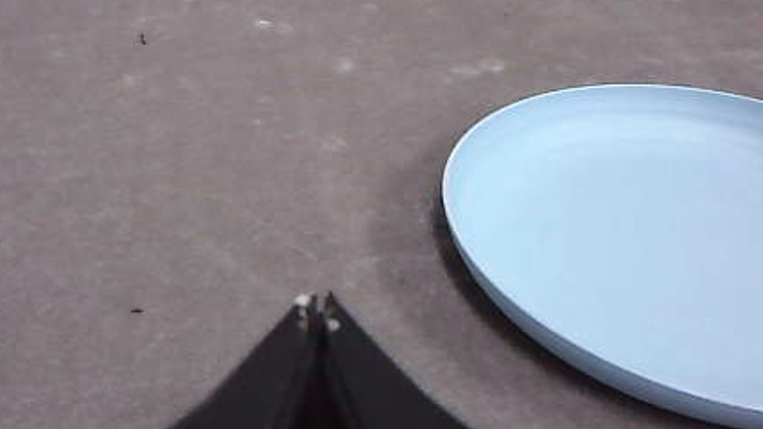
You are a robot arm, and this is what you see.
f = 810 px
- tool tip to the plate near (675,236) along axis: 18.7 cm
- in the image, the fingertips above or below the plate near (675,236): below
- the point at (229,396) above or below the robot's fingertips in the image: below
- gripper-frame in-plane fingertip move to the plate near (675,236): 14.6 cm to the right, 7.4 cm down
